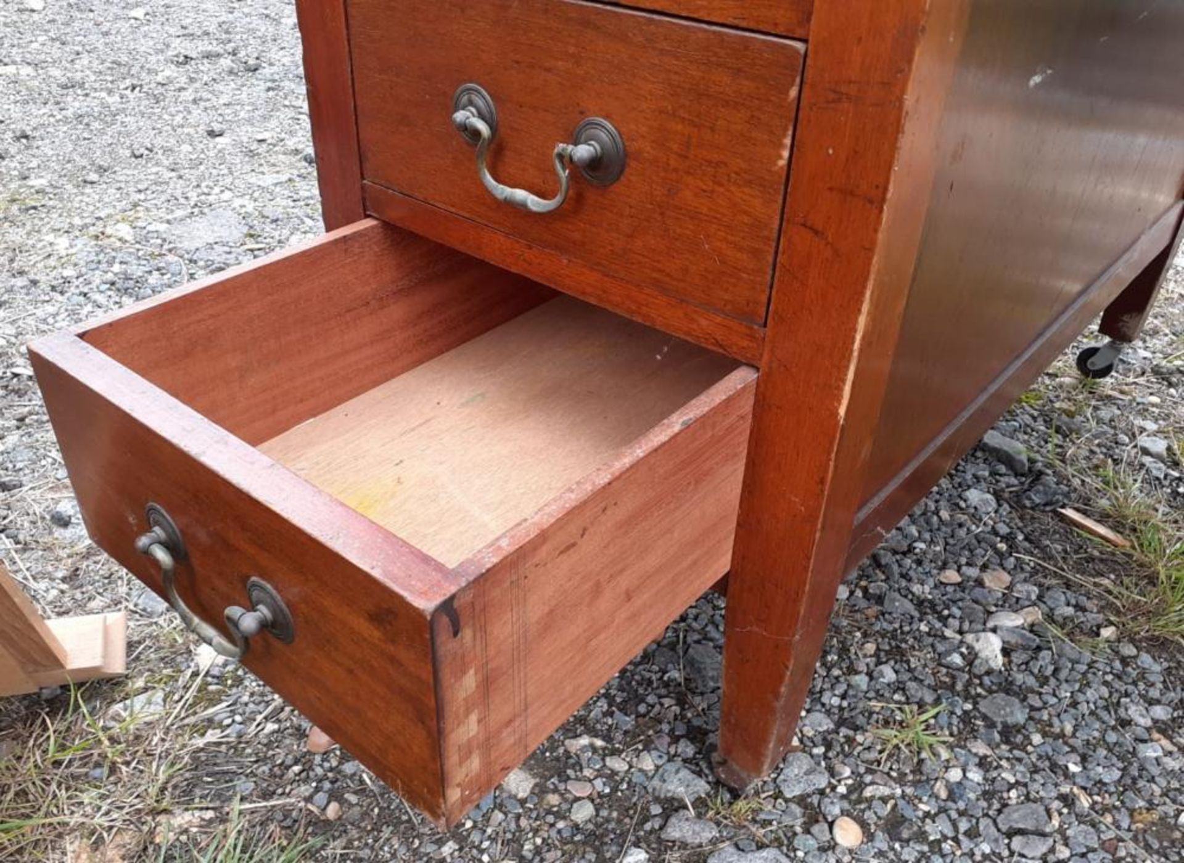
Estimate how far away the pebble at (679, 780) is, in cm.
93.6
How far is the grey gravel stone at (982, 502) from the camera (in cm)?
131.1
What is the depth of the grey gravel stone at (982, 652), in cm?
109.2
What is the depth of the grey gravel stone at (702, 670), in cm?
104.8
